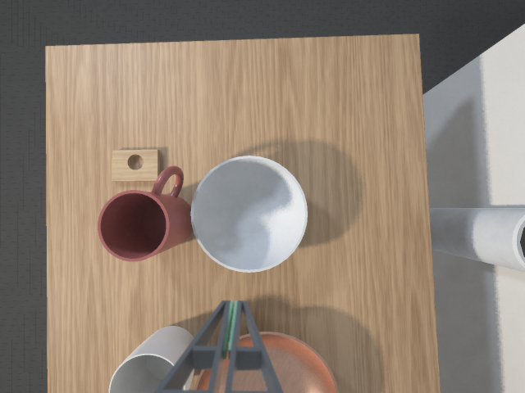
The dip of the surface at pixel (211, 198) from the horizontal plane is 53°.
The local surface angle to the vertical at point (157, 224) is 90°.
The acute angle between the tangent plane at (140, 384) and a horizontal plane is 86°.
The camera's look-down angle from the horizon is 88°.
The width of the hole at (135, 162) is 2.1 cm.
